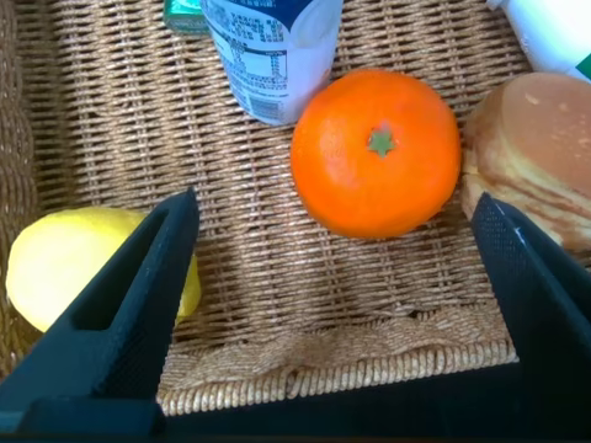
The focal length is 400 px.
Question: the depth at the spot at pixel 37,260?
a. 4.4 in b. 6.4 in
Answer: b

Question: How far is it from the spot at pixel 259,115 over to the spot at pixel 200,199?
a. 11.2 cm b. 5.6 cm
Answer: b

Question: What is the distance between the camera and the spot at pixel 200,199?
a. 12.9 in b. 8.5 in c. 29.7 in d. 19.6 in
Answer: b

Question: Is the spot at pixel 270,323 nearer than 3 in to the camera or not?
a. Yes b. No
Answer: b

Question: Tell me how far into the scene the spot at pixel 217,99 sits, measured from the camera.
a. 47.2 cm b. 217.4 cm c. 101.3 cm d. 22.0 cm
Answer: d

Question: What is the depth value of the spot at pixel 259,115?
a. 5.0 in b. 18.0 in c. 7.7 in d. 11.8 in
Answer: c

